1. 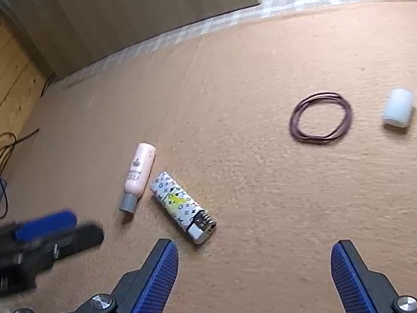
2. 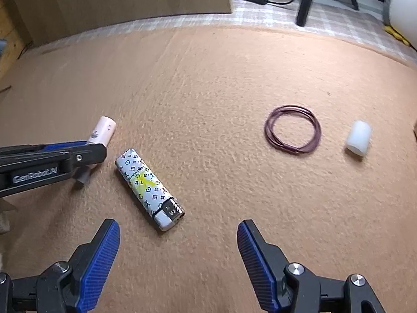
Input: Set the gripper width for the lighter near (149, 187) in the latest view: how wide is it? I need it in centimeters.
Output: Something like 2.4 cm.
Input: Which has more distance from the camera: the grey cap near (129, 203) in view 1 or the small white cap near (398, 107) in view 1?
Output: The grey cap is further away.
